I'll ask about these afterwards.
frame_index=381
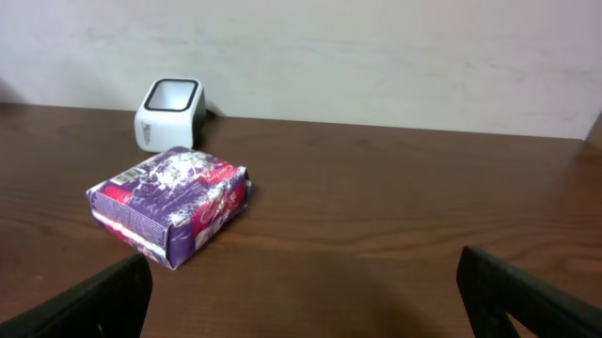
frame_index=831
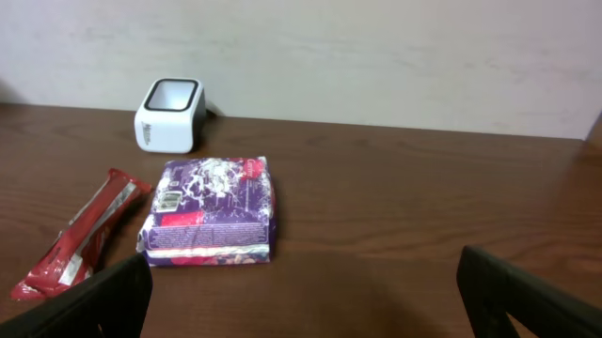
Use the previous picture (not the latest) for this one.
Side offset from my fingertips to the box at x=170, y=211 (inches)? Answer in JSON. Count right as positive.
{"right_in": -4.6}
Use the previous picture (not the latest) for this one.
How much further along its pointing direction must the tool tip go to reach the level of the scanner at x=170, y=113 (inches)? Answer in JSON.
{"result_in": 14.8}
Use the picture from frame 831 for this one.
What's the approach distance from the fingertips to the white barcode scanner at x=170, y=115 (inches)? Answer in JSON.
{"result_in": 14.6}
